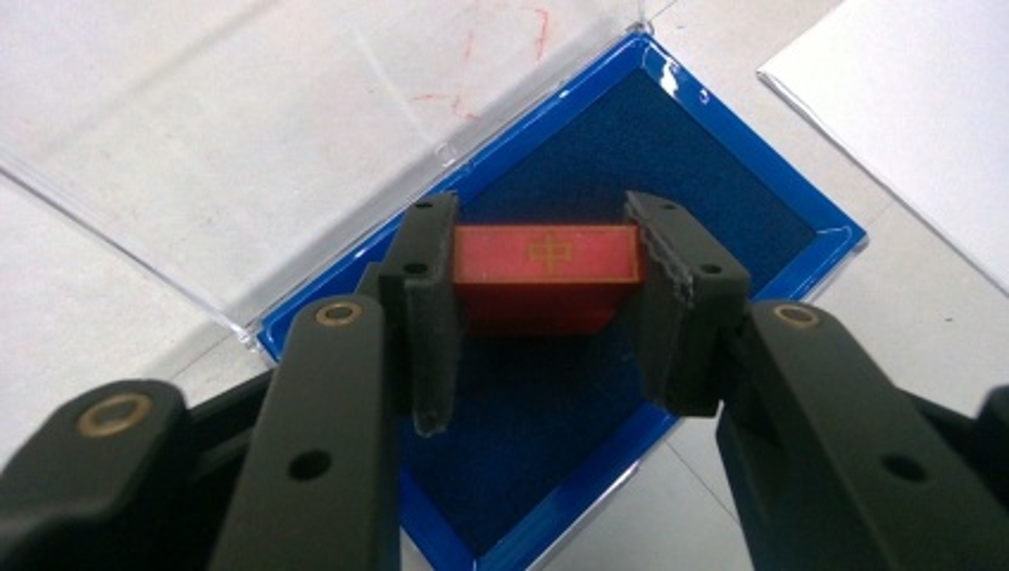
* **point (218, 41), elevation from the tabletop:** 0.0 cm.
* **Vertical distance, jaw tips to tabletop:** 3.5 cm.
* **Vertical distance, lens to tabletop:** 13.8 cm.
